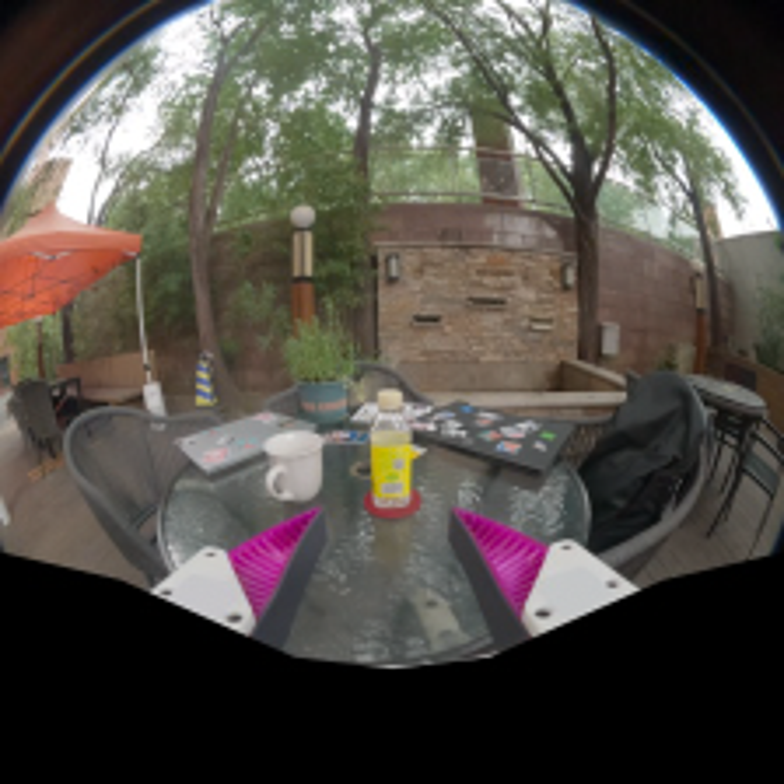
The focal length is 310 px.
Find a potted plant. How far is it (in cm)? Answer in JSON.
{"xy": [320, 355], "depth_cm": 77.6}
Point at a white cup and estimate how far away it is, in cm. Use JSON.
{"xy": [295, 460], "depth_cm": 42.7}
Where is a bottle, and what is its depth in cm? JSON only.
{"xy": [397, 435], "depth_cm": 40.2}
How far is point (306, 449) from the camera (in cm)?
47.2
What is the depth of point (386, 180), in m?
2.886
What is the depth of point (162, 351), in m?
2.849
